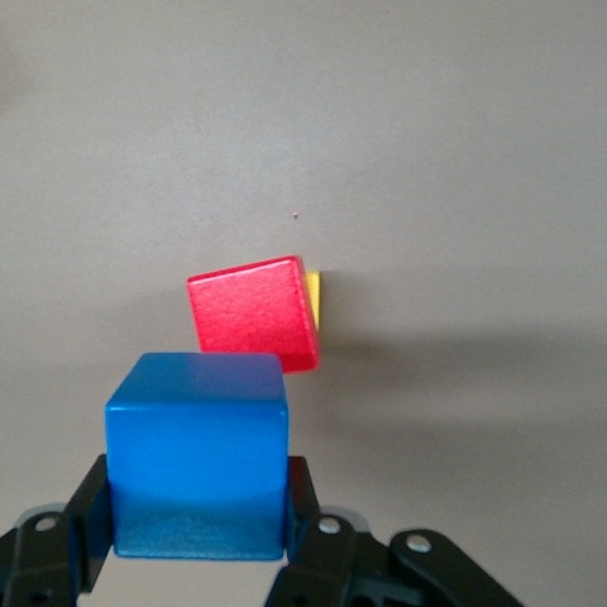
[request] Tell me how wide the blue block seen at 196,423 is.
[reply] ~49 mm.
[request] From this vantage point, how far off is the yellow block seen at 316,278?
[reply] ~281 mm.
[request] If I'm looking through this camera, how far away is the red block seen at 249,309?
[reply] ~210 mm.
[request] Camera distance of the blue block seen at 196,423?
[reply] ~133 mm.
